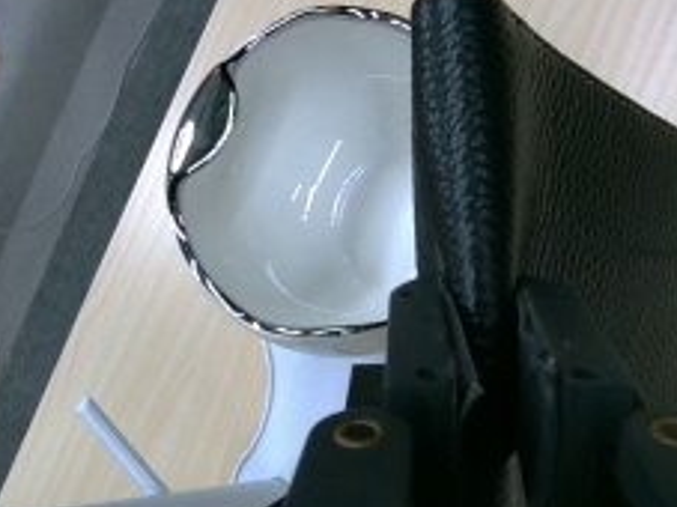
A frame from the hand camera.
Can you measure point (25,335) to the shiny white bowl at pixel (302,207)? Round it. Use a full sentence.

A straight line from point (25,335) to the shiny white bowl at pixel (302,207) would be 149 cm long.

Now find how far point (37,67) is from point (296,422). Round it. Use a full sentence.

The real-world distance between point (296,422) and point (37,67) is approximately 177 cm.

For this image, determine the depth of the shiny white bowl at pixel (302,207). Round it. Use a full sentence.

In camera coordinates, the shiny white bowl at pixel (302,207) has a depth of 31 cm.

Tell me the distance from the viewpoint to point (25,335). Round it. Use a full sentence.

The depth of point (25,335) is 160 cm.

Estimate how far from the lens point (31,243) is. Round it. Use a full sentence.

The distance between the lens and point (31,243) is 167 cm.

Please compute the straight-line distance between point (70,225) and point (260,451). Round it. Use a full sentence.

Point (70,225) and point (260,451) sit about 140 cm from each other.

